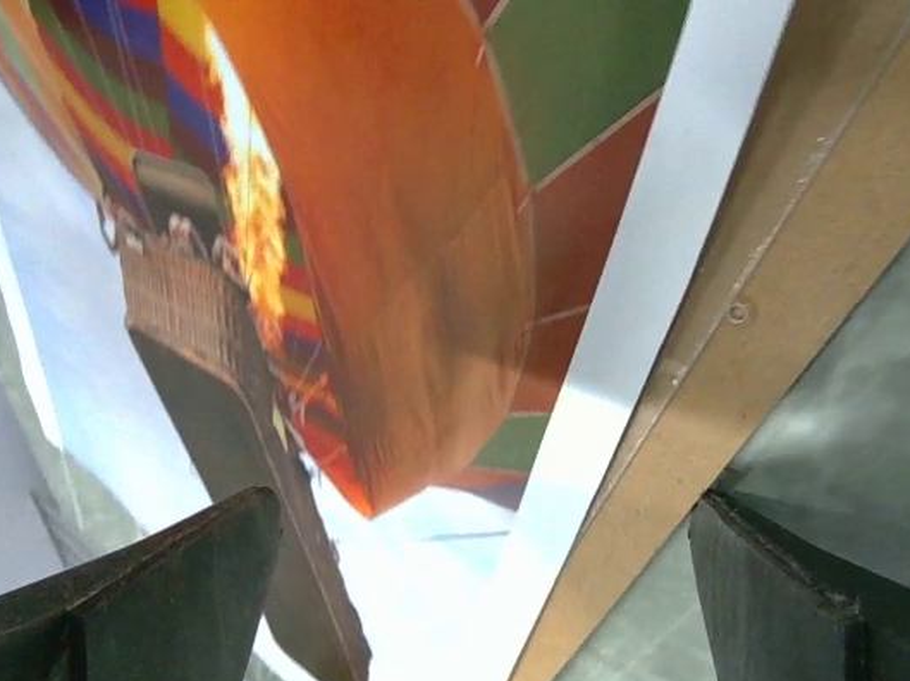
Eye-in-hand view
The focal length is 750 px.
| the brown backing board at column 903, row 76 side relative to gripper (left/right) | right |
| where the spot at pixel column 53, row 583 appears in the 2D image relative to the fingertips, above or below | below |
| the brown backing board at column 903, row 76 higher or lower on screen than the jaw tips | higher |
